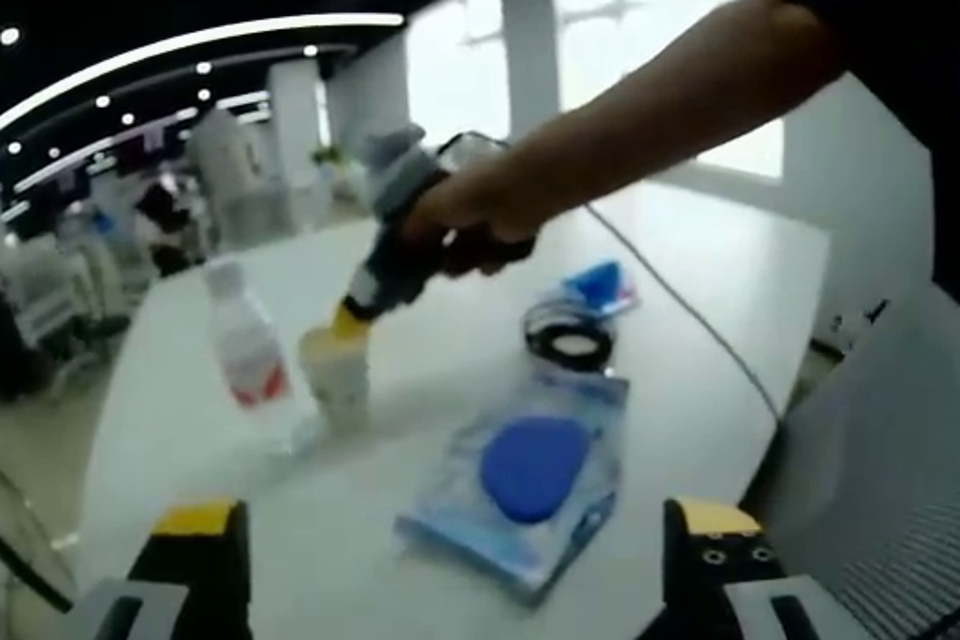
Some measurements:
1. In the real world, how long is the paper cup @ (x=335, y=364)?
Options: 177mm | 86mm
86mm
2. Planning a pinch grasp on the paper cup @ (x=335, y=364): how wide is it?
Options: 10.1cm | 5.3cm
5.3cm
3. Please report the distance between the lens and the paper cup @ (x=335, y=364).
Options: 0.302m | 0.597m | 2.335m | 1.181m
0.302m
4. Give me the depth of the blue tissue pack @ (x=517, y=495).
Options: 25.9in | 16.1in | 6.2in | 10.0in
10.0in
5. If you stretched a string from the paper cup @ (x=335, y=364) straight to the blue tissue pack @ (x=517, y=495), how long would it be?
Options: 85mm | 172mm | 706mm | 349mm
172mm
